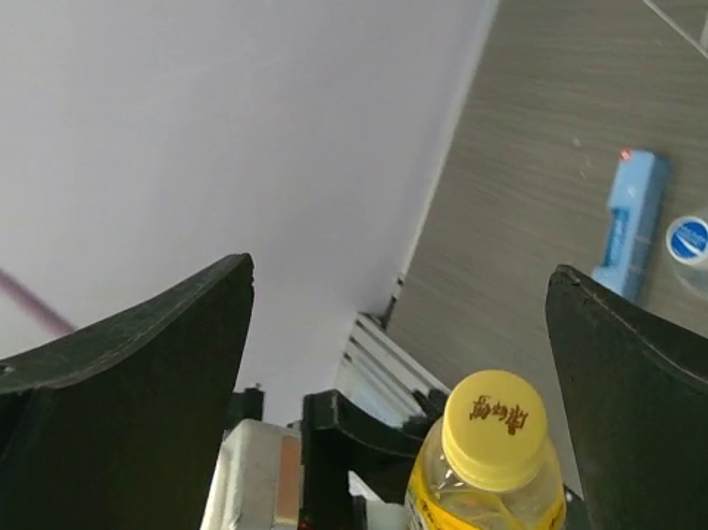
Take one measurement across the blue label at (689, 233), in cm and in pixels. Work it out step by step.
Real size ~ 2.6 cm
Edge pixels: (689, 218), (689, 259)
Size in pixels = 259 - 218 = 41 px
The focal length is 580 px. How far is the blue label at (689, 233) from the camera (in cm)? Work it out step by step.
Depth = focal length * real size / size in pixels = 580 * 2.6 / 41 = 36.8 cm
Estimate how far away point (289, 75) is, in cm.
76.7
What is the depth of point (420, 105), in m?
0.90
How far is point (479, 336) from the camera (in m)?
0.73
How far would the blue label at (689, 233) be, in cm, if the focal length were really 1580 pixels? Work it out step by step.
Depth = focal length * real size / size in pixels = 1580 * 2.6 / 41 = 100.2 cm
